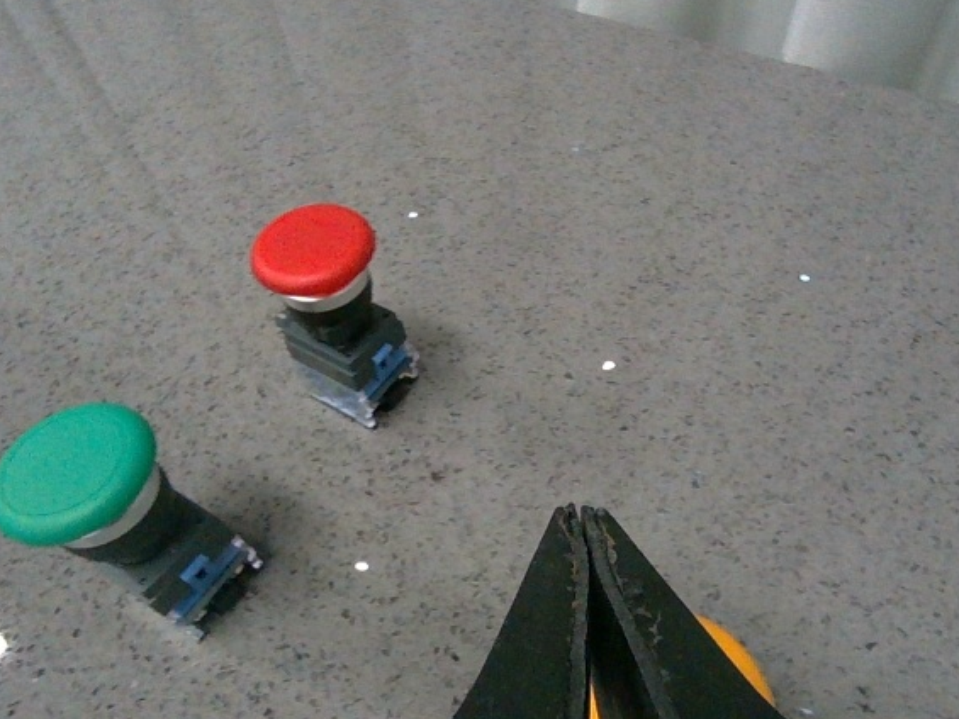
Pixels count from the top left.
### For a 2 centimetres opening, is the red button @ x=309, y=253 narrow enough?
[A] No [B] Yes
A

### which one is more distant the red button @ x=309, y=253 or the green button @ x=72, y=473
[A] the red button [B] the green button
A

